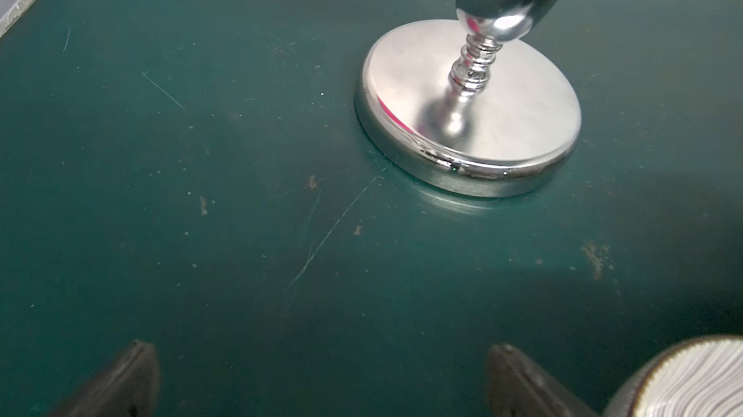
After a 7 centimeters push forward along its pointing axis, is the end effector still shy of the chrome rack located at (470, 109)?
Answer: Yes
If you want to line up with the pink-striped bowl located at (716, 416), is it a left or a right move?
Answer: Right
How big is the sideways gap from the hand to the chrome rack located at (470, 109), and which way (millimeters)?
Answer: Right 90 millimeters
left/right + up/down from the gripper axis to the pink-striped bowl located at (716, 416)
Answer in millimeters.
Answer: Right 130 millimeters, down 31 millimeters
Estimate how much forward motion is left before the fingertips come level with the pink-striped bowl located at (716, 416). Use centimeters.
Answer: 0.5 centimeters
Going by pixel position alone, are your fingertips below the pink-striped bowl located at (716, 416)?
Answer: No
